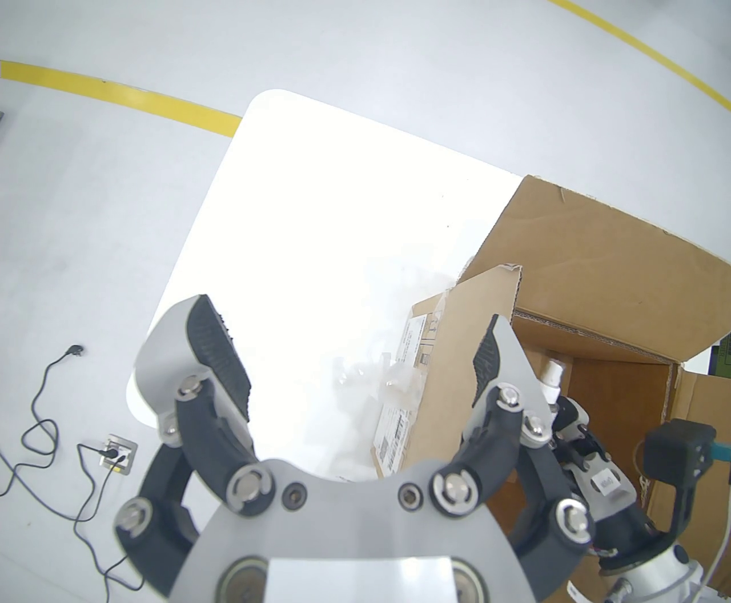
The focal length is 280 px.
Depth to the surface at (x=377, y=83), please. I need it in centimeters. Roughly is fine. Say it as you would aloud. One hundred twenty-two centimetres
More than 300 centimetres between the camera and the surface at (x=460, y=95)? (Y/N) N
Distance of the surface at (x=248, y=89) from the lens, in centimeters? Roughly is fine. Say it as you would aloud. One hundred sixteen centimetres
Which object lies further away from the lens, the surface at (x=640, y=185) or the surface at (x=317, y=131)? The surface at (x=640, y=185)
